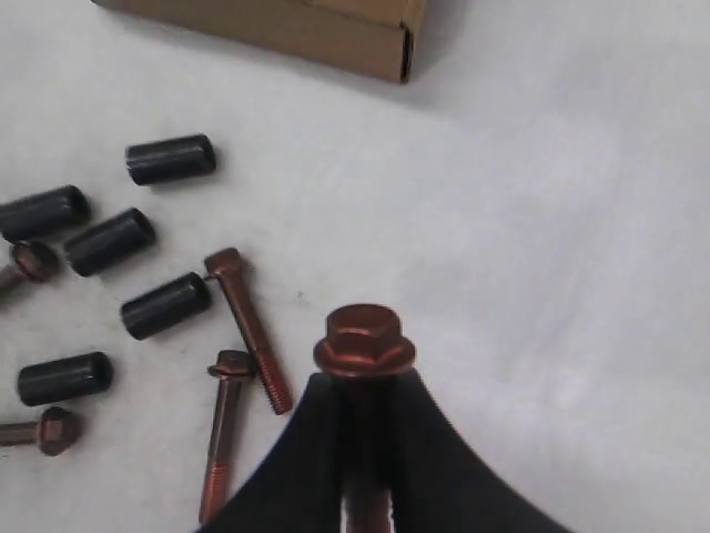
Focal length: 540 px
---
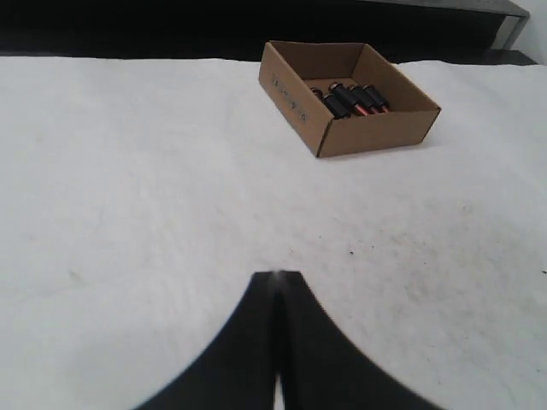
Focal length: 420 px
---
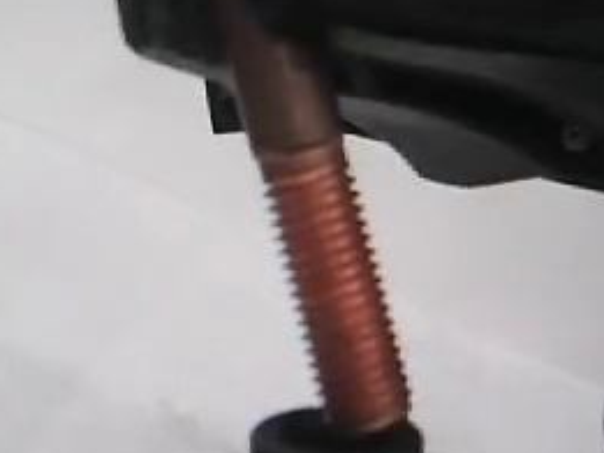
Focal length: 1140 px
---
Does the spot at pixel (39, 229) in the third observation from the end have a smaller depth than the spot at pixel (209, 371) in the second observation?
no
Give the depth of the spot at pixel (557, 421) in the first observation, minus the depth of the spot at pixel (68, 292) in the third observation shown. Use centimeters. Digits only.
-33.8
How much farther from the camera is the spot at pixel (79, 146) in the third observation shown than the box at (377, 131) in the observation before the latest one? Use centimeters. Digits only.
22.7
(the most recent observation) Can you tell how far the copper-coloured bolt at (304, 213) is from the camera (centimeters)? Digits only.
10.7
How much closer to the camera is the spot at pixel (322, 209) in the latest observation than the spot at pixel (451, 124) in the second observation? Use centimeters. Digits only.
42.0
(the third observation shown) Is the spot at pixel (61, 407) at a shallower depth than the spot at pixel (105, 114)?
yes
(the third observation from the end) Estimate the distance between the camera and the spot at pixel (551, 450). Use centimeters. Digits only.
23.6
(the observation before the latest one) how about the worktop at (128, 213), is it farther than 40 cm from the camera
no
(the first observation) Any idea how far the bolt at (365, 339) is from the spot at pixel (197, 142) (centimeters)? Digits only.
16.5
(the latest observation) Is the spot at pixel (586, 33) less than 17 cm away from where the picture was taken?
yes
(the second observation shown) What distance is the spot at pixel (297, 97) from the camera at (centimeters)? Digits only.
43.9
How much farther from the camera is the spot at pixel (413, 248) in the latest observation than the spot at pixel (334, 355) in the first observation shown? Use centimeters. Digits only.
54.7
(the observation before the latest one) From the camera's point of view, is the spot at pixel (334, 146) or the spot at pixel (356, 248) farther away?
spot at pixel (334, 146)
